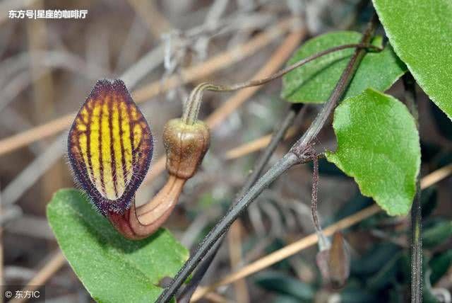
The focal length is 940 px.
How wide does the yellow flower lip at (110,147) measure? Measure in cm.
roughly 1.3 cm

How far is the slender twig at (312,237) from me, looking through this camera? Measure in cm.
roughly 17.7 cm

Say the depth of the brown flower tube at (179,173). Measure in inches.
roughly 6.0 in

